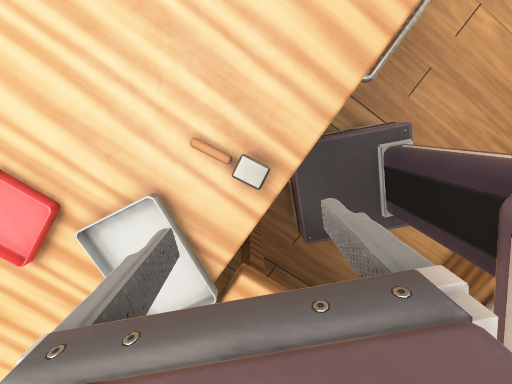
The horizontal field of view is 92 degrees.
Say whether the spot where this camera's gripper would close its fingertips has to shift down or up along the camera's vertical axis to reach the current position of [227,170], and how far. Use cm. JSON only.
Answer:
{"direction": "up", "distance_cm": 6.3}

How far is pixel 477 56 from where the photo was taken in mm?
1027

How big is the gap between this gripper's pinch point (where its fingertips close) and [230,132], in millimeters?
241

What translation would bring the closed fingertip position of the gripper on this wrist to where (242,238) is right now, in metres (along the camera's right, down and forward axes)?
(-0.018, 0.055, 0.250)

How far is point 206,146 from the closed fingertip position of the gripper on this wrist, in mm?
228

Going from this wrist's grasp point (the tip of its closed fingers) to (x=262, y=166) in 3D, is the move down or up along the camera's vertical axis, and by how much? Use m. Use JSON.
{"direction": "up", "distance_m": 0.065}

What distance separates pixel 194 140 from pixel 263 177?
0.120 meters

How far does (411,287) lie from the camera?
0.209 ft

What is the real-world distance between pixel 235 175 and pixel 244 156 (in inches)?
1.23

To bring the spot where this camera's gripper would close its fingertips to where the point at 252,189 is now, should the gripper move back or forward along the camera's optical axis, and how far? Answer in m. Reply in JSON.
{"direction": "forward", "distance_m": 0.228}

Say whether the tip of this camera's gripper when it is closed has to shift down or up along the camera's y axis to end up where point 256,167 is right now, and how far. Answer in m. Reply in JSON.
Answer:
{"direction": "up", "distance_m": 0.064}

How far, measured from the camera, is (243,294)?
0.462 m

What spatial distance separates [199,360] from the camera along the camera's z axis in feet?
0.179

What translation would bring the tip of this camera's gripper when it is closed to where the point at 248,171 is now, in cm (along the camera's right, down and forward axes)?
(-0.6, -5.8, 18.4)

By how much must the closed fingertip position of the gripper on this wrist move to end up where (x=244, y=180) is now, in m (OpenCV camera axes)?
(-0.012, -0.045, 0.186)

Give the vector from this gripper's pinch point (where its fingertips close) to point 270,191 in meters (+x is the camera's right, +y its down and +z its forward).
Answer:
(0.030, -0.028, 0.230)

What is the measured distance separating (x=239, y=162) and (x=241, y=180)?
2.7 cm

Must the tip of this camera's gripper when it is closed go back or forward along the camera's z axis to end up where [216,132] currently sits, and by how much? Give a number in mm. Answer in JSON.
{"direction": "forward", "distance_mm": 205}

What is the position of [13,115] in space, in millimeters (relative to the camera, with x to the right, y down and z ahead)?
(-373, -118, 378)

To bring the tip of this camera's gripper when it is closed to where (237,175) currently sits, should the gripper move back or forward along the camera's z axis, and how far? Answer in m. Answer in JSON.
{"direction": "forward", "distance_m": 0.185}
